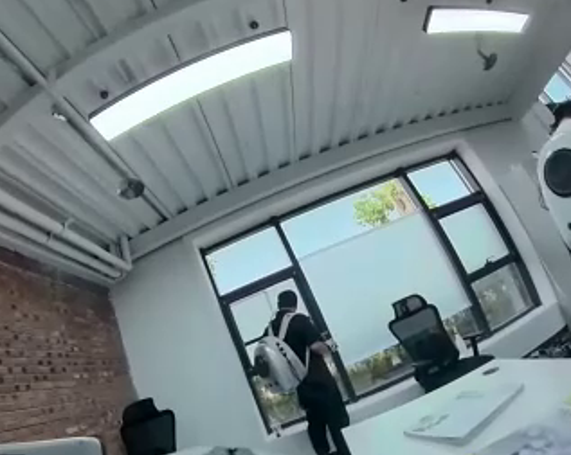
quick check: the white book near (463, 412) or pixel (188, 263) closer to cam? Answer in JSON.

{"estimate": "white book near (463, 412)"}

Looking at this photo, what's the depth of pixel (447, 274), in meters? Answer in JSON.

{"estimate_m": 2.957}

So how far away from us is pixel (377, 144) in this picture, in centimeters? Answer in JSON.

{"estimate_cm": 323.2}

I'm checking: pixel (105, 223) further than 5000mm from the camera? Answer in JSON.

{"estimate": false}

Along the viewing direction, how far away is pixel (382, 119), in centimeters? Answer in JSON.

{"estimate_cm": 311.3}

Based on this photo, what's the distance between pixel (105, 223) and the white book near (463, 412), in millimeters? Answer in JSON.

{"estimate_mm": 2998}

